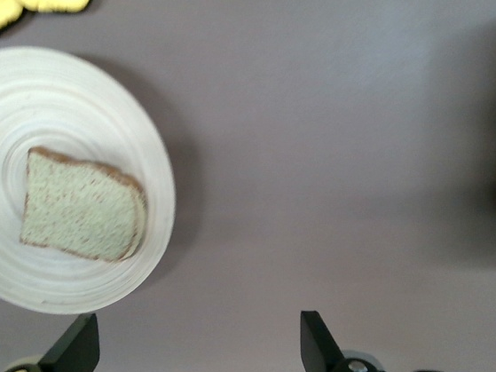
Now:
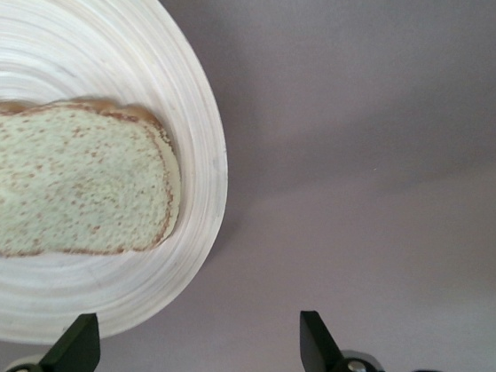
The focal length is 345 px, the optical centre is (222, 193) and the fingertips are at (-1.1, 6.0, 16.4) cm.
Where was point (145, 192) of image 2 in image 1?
[121, 227]
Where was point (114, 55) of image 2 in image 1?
[125, 146]
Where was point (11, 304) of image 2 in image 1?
[14, 276]
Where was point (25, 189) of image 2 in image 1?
[51, 205]
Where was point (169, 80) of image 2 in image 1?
[151, 168]
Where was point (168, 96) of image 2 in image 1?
[149, 175]
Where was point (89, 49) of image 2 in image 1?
[112, 139]
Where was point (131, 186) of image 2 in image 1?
[114, 221]
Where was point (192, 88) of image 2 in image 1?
[163, 176]
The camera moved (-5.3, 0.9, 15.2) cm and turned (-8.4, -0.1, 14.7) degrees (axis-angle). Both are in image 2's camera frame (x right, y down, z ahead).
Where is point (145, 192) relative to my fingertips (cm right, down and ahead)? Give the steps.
In image 1: (121, 227)
Lens distortion: small
Without the rotation = (121, 227) rotated by (8.4, 0.1, -14.7) degrees = (128, 201)
Parallax in x = 128 − 145 = -17 px
Pixels from centre = 128 − 222 = -94 px
Depth = (focal length × move right − pixels from centre × move ahead) ÷ parallax = (345 × (-5.3) − (-94) × 15.2) ÷ (-17) = (-1828.5 − (-1428.8)) ÷ (-17) = -399.7 ÷ (-17) = 23.5 cm
Right of the camera = (x − centre x) × depth ÷ focal length = (145 − 222) × 23.5 ÷ 345 = -5.2 cm
Down from the camera = (y − centre y) × depth ÷ focal length = (192 − 193) × 23.5 ÷ 345 = -0.1 cm
Offset = (right, down, depth) − fingertips = (-5.2, -0.1, 23.5) − (-1.1, 6.0, 16.4) = (-4.1, -6.1, 7.1) cm
Between the fingers? no
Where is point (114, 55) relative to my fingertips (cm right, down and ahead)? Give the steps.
In image 1: (125, 146)
Lens distortion: small
Without the rotation = (125, 146) rotated by (8.4, 0.1, -14.7) degrees = (108, 121)
Parallax in y = 121 − 55 = 66 px
Pixels from centre = 121 − 193 = -72 px
Depth = (focal length × move down − pixels from centre × move ahead) ÷ parallax = (345 × 0.9 − (-72) × 15.2) ÷ 66 = (310.5 − (-1094.4)) ÷ 66 = 1404.9 ÷ 66 = 21.3 cm
Right of the camera = (x − centre x) × depth ÷ focal length = (114 − 222) × 21.3 ÷ 345 = -6.7 cm
Down from the camera = (y − centre y) × depth ÷ focal length = (55 − 193) × 21.3 ÷ 345 = -8.5 cm
Offset = (right, down, depth) − fingertips = (-6.7, -8.5, 21.3) − (-1.1, 6.0, 16.4) = (-5.6, -14.5, 4.9) cm
Between the fingers? no
